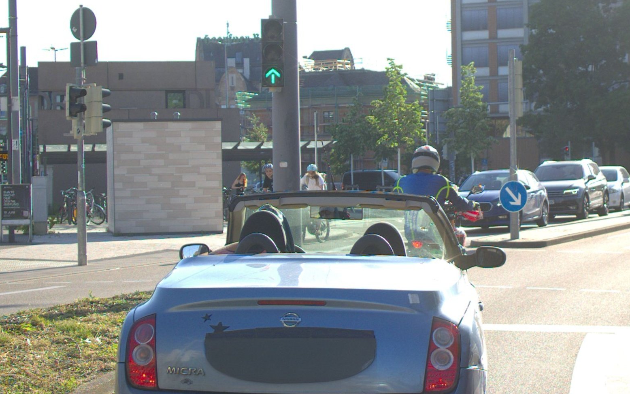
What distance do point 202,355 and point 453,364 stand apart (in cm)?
109

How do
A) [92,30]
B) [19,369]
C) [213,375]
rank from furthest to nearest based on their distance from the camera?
[92,30] > [19,369] > [213,375]

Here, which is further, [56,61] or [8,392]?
[56,61]

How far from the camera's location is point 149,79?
72166 mm

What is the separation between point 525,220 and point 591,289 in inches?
568

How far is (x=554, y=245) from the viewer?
2581cm

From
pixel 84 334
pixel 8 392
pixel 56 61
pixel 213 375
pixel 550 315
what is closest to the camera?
pixel 213 375

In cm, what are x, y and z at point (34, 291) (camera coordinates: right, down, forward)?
(-380, 127, 1885)

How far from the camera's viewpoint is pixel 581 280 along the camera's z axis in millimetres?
18867

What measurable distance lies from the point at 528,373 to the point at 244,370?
514 centimetres

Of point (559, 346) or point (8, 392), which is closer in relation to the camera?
point (8, 392)

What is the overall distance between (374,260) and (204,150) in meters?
28.1

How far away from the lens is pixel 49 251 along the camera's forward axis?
27534 millimetres

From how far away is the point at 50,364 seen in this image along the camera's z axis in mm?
10074

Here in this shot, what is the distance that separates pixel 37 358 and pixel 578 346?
185 inches

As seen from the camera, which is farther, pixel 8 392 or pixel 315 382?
pixel 8 392

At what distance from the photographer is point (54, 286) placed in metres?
19.7

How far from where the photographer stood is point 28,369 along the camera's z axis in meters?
9.71

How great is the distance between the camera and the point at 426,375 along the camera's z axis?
5735mm

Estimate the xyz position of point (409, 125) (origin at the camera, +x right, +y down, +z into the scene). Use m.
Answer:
(3.67, -2.77, 54.09)

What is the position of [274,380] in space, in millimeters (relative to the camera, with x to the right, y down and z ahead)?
(-171, 764, 5835)

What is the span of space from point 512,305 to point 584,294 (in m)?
1.69

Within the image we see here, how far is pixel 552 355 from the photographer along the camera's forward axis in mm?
11518
